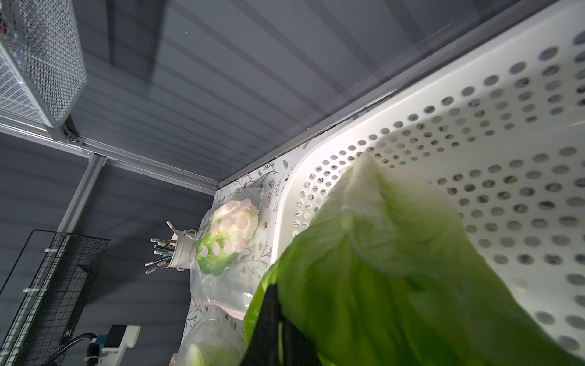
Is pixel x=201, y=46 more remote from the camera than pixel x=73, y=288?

No.

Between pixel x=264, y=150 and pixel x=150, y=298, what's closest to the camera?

Pixel x=264, y=150.

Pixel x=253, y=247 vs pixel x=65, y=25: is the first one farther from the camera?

Yes.

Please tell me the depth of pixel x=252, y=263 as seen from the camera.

Roughly 42.8cm.

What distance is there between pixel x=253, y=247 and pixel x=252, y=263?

Roughly 3.0cm.

